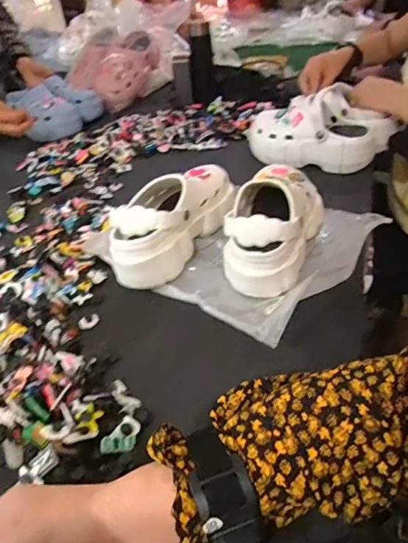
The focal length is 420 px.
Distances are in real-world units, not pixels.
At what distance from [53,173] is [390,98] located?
70.3 centimetres

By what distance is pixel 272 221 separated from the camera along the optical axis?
20.17 inches

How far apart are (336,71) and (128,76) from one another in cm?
63.1

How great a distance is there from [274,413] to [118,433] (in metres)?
0.190

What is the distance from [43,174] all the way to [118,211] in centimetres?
43.0

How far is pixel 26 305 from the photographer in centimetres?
55.6

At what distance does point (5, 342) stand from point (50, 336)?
5.4 cm

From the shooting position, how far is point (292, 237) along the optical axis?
521 millimetres

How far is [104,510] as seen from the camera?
9.67 inches

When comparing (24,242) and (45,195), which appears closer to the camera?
(24,242)

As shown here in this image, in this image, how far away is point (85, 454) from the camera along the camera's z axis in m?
0.389

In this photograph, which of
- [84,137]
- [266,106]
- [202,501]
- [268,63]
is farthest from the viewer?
[268,63]

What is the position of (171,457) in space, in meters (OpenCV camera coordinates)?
(-0.020, 0.118, 0.265)

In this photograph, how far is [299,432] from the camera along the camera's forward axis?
26.5cm

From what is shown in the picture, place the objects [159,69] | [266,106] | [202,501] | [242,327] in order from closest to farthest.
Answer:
[202,501]
[242,327]
[266,106]
[159,69]

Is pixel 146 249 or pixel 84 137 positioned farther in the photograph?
pixel 84 137

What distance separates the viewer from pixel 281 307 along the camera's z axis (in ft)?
1.649

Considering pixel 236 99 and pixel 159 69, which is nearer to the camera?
pixel 236 99

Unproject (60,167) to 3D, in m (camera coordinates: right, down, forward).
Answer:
(-0.318, -0.232, 0.934)

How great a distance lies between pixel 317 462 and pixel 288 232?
305mm

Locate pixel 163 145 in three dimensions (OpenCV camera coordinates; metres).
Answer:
(-0.096, -0.301, 1.002)

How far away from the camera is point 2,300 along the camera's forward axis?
0.574m

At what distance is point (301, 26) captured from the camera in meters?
2.529
